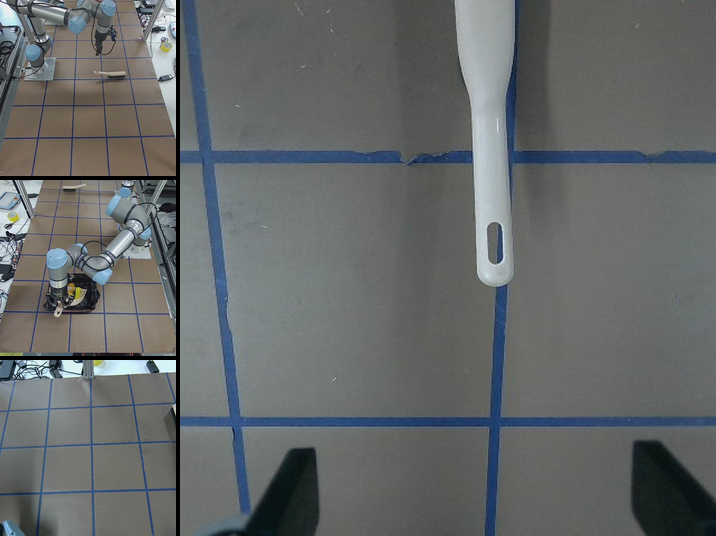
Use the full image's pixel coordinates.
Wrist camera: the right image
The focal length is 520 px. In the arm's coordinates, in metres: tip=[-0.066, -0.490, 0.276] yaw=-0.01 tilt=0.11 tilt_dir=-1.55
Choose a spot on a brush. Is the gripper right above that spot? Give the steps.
Brush: pixel (487, 144)
Spot straight below the gripper: (448, 265)
Error right in the picture ≈ 0.025 m
Error up in the picture ≈ 0.097 m
Picture right, in the arm's axes = (cos(yaw), sin(yaw)) = (cos(-0.01), sin(-0.01)) = (1.000, -0.010)
Picture up, in the arm's axes = (-sin(yaw), cos(yaw)) = (0.010, 1.000)
Move = error right × picture right + error up × picture up = 0.025 × (1.000, -0.010) + 0.097 × (0.010, 1.000) = (0.026, 0.097) m
Goal = tip + move = (-0.066, -0.490) + (0.026, 0.097) = (-0.040, -0.393) m
Length of the move = √(0.026² + 0.097²) = 0.100 m
Lined up (within 0.02 m)? 0.100 ≥ 0.02, so no
